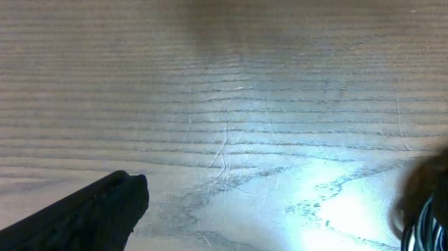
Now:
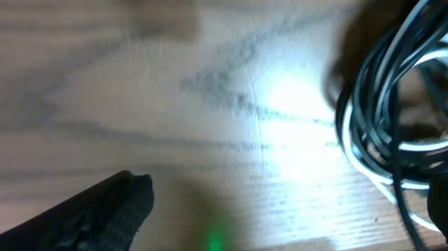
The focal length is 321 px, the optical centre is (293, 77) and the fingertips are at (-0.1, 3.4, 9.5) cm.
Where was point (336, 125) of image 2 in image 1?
out of view
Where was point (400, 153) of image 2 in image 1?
out of view
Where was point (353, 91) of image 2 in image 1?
[416, 227]
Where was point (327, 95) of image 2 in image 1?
[392, 225]
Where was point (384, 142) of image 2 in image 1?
out of view
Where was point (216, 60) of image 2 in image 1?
[313, 194]
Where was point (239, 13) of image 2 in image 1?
[333, 162]
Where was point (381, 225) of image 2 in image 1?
out of view
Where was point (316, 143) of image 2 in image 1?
out of view
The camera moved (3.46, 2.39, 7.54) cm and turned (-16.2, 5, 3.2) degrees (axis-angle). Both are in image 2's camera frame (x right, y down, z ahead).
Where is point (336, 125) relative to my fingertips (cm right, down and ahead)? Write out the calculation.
In image 1: out of view, so can't triangulate
Estimated depth ≈ 16.2 cm
Right of the camera = (x - centre x) * depth / focal length = (336 - 293) * 16.2 / 321 = 2.2 cm
Down from the camera = (y - centre y) * depth / focal length = (125 - 77) * 16.2 / 321 = 2.4 cm
Offset = (right, down, depth) - fingertips = (2.2, 2.4, 16.2) - (-0.1, 3.4, 9.5) = (2.3, -1.0, 6.7) cm
If I closed now, would that point be between the fingertips? no
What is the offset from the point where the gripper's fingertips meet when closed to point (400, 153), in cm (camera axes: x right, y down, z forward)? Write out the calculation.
In image 1: out of view, so can't triangulate
Estimated depth ≈ 15.9 cm
Right of the camera = (x - centre x) * depth / focal length = (400 - 293) * 15.9 / 321 = 5.3 cm
Down from the camera = (y - centre y) * depth / focal length = (153 - 77) * 15.9 / 321 = 3.8 cm
Offset = (right, down, depth) - fingertips = (5.3, 3.8, 15.9) - (-0.1, 3.4, 9.5) = (5.4, 0.4, 6.4) cm
If I closed now, would that point be between the fingertips? no
